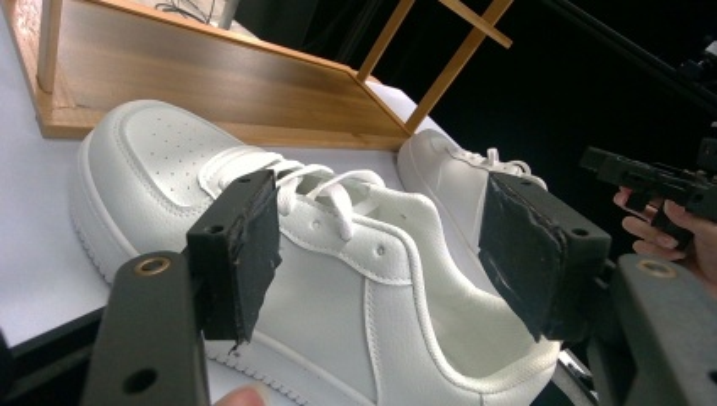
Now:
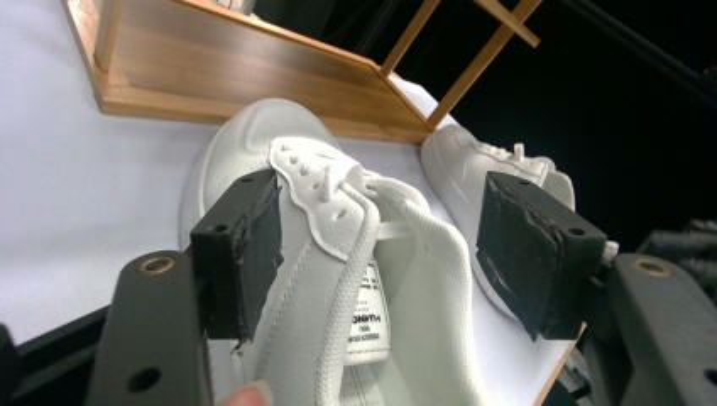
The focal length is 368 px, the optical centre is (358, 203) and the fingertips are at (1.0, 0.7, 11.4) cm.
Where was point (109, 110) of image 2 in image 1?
[51, 134]
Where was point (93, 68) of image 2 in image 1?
[36, 90]
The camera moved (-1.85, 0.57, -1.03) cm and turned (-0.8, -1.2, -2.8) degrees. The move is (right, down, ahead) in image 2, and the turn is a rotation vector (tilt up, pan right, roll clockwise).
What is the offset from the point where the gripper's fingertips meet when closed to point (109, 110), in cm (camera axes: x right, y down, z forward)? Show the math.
Same point in image 1: (51, 134)
Lens distortion: small
Corrected for the turn = (51, 134) rotated by (0.8, 1.2, 2.8) degrees = (67, 115)
Shift in x = 67 - 109 = -42 px
Pixels from centre = 67 - 358 = -291 px
Depth = (focal length · move right - pixels from centre · move ahead) / shift = (368 · (-1.85) - (-291) · (-1.03)) / (-42) = (-680.8 - 299.73) / (-42) = -980.53 / (-42) = 23.3 cm
Right of the camera ≈ -15.9 cm
Down from the camera ≈ -5.9 cm
From the fingertips = (right, down, depth) - fingertips = (-15.9, -5.9, 23.3) - (1.0, 0.7, 11.4) = (-16.9, -6.6, 11.9) cm
Is that point where the fingertips would close? no
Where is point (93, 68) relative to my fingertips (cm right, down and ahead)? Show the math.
Same point in image 1: (36, 90)
Lens distortion: small
Corrected for the turn = (36, 90) rotated by (0.8, 1.2, 2.8) degrees = (54, 71)
Shift in x = 54 - 93 = -39 px
Pixels from centre = 54 - 358 = -304 px
Depth = (focal length · move right - pixels from centre · move ahead) / shift = (368 · (-1.85) - (-304) · (-1.03)) / (-39) = (-680.8 - 313.12) / (-39) = -993.92 / (-39) = 25.5 cm
Right of the camera ≈ -18.6 cm
Down from the camera ≈ -9.5 cm
From the fingertips = (right, down, depth) - fingertips = (-18.6, -9.5, 25.5) - (1.0, 0.7, 11.4) = (-19.6, -10.2, 14.1) cm
Is that point where the fingertips would close? no
